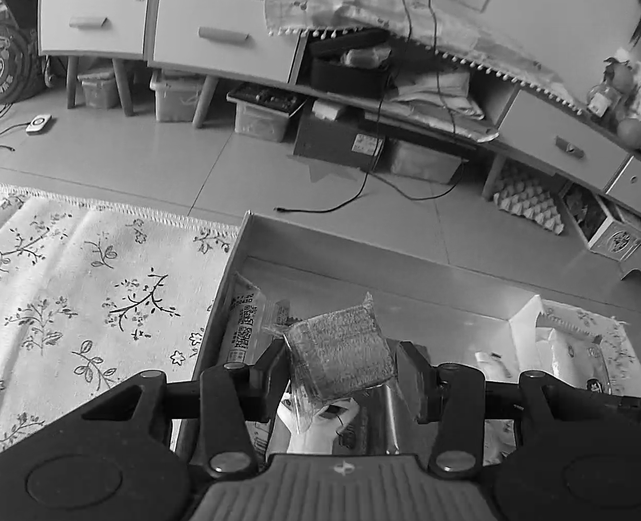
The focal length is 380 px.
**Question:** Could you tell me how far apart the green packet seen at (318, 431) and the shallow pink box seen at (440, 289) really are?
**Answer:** My estimate is 171 millimetres.

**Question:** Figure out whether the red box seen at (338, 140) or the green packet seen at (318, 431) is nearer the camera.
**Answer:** The green packet is in front.

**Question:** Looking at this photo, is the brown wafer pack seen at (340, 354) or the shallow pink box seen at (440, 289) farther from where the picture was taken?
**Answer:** Probably the shallow pink box.

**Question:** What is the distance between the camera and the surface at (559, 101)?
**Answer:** Depth: 791 millimetres.

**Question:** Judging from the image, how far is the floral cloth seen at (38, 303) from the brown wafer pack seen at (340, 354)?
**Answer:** Straight line: 215 millimetres.

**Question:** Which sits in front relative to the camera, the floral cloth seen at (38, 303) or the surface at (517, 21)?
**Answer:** It's the floral cloth seen at (38, 303).

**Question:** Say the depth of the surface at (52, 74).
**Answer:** Its depth is about 843 millimetres.

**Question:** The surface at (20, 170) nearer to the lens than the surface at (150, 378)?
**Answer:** Nope

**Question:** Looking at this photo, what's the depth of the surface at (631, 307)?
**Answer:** About 959 millimetres.

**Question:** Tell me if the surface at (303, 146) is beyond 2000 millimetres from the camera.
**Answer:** Nope

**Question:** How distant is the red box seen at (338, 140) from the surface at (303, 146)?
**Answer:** Roughly 92 millimetres.

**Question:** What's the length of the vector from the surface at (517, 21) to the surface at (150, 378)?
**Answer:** Approximately 1266 millimetres.

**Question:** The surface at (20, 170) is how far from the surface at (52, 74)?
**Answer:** Estimated: 364 millimetres.

